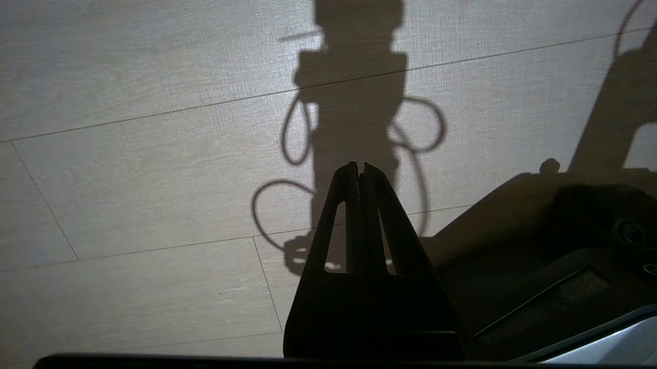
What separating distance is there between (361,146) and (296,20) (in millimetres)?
170

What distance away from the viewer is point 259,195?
0.474 meters

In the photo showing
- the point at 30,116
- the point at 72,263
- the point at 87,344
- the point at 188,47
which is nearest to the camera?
the point at 188,47

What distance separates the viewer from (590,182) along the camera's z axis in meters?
0.460

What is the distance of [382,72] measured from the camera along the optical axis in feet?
1.332

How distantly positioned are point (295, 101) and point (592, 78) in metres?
0.365

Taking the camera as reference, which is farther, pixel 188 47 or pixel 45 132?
pixel 45 132

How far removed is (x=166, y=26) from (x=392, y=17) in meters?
0.263

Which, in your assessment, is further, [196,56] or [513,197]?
[513,197]

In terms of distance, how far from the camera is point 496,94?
1.359ft

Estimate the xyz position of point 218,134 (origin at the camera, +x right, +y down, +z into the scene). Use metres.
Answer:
(-0.146, -0.072, 0.440)

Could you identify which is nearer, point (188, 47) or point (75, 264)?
point (188, 47)

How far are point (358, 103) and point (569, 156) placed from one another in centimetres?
29.5

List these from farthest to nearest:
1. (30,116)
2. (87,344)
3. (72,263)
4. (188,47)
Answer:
1. (87,344)
2. (72,263)
3. (30,116)
4. (188,47)

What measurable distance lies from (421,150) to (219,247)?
32.9 cm

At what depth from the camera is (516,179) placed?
0.459 meters

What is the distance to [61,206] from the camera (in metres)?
0.490

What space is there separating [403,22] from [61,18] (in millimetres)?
397

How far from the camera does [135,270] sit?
1.751ft

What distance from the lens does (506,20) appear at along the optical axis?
1.251ft

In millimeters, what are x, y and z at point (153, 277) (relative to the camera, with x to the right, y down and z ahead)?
(-284, 144, 538)

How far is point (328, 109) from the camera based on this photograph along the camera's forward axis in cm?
42.5

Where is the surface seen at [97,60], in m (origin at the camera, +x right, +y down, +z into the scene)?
(-0.283, -0.157, 0.405)
